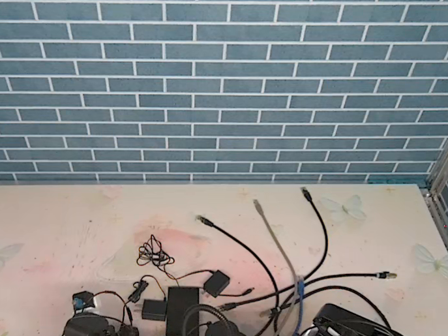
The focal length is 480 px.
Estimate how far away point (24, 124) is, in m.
1.135
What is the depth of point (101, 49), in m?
0.992
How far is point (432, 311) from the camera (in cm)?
101.6
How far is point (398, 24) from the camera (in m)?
0.954
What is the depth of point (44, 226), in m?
1.153
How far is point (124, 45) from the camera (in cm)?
98.8
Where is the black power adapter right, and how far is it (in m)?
(218, 280), 1.036 m
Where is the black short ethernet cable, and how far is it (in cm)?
(203, 220), 115.9 cm
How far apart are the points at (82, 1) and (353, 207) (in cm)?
78.2
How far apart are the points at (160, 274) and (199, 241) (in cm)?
13.7
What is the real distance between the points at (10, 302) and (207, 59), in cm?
66.3
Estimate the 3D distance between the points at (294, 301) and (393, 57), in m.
0.554
